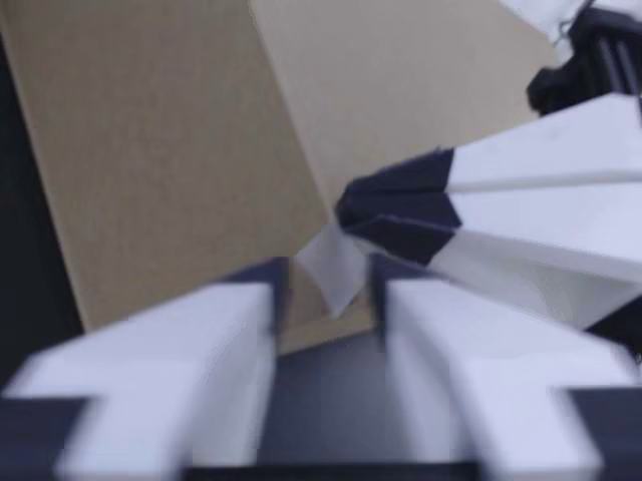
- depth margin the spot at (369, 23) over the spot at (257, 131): 59 mm
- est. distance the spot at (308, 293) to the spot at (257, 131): 48 mm
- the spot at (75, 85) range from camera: 229 mm
